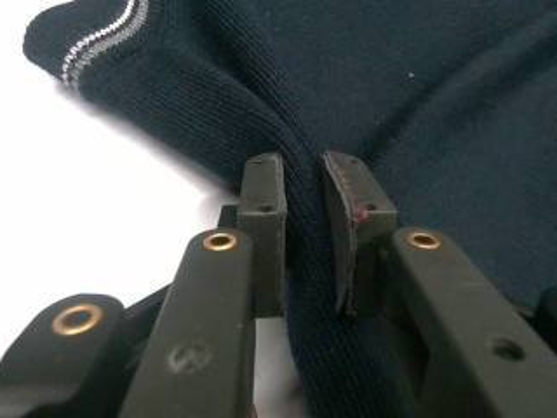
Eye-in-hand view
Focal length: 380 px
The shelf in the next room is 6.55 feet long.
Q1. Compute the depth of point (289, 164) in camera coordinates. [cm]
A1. I'd say 12.2 cm.

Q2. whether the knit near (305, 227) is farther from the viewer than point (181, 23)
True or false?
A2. False

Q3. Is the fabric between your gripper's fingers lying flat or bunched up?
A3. The fabric is bunched up into a fold between the fingers.

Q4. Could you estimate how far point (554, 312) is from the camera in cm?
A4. Point (554, 312) sits about 6.3 cm away.

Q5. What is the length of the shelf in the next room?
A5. 6.55 feet

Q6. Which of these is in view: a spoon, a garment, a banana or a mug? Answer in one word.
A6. Garment

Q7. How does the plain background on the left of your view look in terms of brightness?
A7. Very bright, washed-out white

